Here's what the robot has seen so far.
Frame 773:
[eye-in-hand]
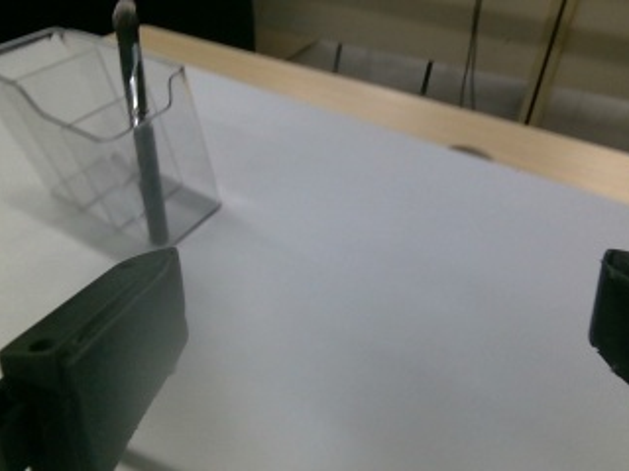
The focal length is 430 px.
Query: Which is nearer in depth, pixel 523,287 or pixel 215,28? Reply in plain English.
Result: Pixel 523,287 is closest.
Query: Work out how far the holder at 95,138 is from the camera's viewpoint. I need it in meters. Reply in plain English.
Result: It's about 0.223 m away.
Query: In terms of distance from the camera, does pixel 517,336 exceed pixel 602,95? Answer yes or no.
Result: No
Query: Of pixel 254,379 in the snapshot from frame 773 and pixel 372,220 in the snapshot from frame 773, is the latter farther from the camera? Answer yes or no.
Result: Yes
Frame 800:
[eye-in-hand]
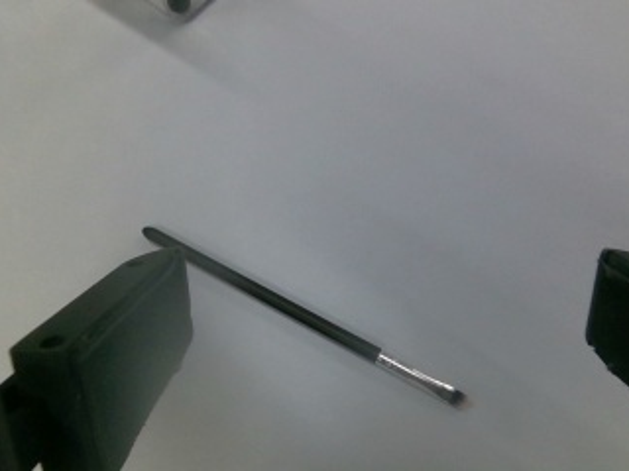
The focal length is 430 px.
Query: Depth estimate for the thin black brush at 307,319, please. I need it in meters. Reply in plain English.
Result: Around 0.173 m.
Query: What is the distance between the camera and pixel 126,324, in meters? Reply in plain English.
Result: Somewhere near 0.071 m.
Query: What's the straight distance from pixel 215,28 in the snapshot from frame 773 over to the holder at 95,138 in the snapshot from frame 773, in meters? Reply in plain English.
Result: Just about 1.132 m.
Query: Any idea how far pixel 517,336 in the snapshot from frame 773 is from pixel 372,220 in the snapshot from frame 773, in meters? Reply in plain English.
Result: Looks like 0.117 m.
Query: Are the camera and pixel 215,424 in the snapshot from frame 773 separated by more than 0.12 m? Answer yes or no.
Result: Yes
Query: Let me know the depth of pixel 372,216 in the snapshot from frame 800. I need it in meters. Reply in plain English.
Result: It's about 0.184 m away.
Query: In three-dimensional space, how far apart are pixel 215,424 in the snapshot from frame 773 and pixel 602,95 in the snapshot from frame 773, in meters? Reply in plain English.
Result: 1.432 m or so.
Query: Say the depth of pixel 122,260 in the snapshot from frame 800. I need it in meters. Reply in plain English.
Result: Looks like 0.194 m.
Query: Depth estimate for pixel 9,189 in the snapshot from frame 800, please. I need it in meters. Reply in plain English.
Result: Around 0.214 m.
